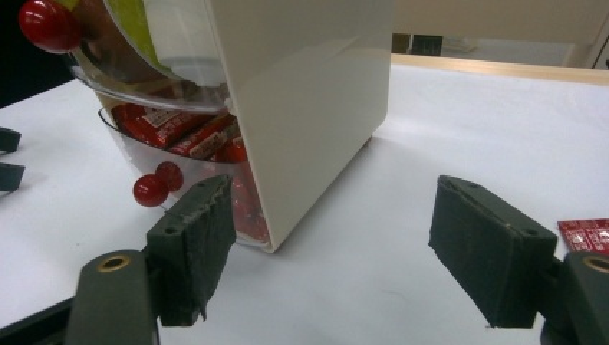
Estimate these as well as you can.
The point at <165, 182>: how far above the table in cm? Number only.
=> 5.8
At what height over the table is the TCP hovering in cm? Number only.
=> 8.1
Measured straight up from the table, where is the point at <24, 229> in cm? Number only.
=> 0.0
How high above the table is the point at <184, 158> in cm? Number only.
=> 6.8
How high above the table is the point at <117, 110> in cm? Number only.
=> 7.9
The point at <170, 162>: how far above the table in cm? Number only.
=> 6.4
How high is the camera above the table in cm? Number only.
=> 15.8
